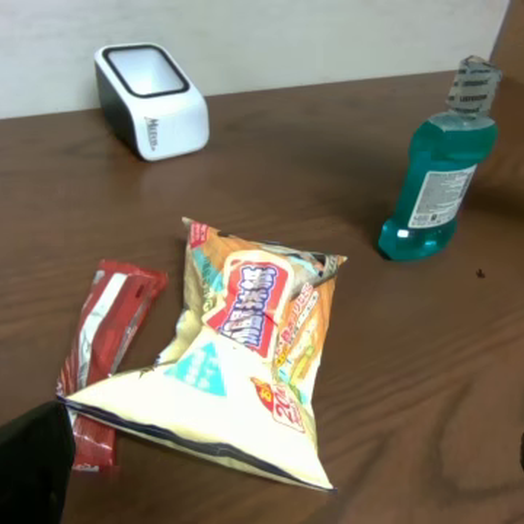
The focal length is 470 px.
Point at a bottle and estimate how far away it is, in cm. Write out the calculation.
Location: (454, 139)
Endpoints: (399, 259), (488, 65)
Apparent size = sqrt((488 - 399)^2 + (259 - 65)^2) = 213 px
True size: about 17.7 cm
Distance = focal length * true size / apparent size = 470 * 17.7 / 213 = 39.1 cm
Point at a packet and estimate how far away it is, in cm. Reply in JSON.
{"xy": [219, 402], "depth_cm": 24.1}
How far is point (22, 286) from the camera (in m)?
0.353
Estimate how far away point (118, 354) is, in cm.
30.9
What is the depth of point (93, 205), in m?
0.442
